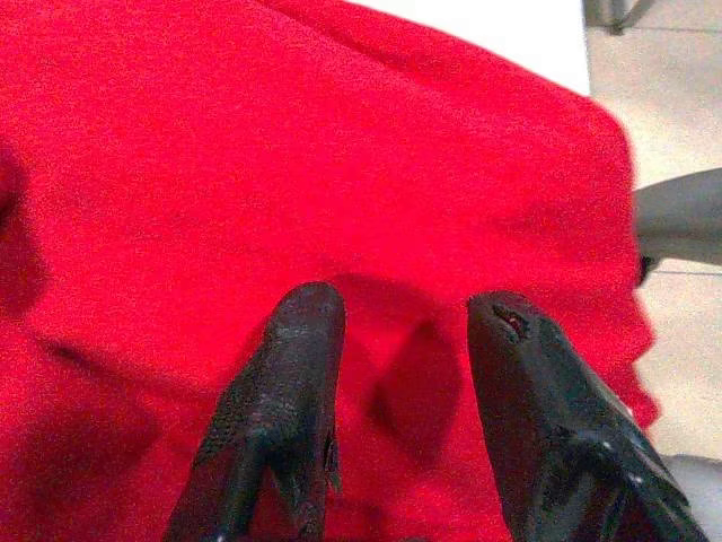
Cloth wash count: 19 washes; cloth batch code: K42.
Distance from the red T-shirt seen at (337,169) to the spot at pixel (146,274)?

Somewhere around 5.4 cm.

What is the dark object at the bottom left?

It is a black gripper finger with a textured, worn-looking surface.

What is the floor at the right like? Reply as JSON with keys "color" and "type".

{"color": "beige", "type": "tile"}

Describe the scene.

Two black gripper fingers reach in from the bottom over a large piece of red cloth that fills most of the view. The cloth lies over a white surface, part of which shows at the top. At the right are a pale tiled floor and a grey curved object.

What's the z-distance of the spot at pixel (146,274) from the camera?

The depth is 11.0 cm.

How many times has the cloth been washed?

19 washes

